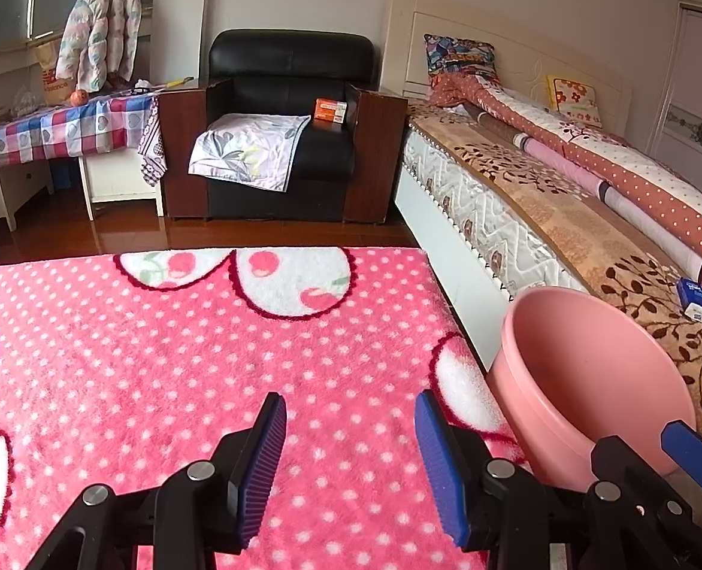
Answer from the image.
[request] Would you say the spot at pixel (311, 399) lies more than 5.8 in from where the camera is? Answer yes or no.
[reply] Yes.
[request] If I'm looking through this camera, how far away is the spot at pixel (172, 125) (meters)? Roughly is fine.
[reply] 1.15 m from the camera.
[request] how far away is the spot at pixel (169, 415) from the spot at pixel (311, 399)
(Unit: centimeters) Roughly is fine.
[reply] That's roughly 10 cm.
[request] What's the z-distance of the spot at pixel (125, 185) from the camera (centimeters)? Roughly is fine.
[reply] Roughly 131 cm.
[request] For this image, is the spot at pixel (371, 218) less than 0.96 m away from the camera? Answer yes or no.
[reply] No.
